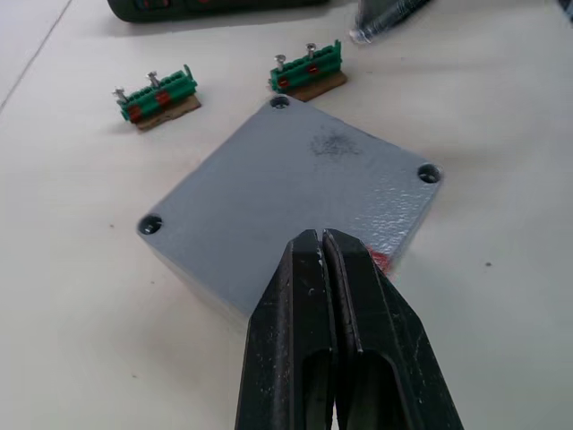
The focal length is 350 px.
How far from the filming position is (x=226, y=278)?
0.334 ft

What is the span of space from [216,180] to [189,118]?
108 mm

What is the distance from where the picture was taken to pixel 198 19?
26.3 centimetres

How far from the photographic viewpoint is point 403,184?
0.114 m

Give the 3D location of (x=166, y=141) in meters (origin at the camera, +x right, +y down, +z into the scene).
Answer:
(-0.070, -0.042, 0.203)

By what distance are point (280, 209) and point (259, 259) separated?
0.018 meters

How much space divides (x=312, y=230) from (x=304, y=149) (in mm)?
38

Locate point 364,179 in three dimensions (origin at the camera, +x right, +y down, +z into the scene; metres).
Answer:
(0.025, -0.011, 0.117)

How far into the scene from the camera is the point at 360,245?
8.8 centimetres

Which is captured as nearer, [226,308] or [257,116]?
[226,308]

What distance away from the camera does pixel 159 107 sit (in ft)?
0.691

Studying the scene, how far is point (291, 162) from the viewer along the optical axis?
0.403ft

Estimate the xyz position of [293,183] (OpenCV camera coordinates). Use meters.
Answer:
(0.002, -0.010, 0.118)

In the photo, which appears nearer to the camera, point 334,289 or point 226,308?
point 334,289

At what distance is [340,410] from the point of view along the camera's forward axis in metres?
0.064

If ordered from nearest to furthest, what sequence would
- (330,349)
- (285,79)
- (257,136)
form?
(330,349), (257,136), (285,79)

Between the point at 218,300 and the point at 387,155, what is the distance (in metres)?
0.073

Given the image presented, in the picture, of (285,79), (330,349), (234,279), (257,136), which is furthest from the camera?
(285,79)

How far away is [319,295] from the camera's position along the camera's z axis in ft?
0.220

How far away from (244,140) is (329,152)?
0.102 feet

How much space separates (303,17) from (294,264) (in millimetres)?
236

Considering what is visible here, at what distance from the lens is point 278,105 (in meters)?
0.142

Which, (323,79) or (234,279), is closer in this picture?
(234,279)
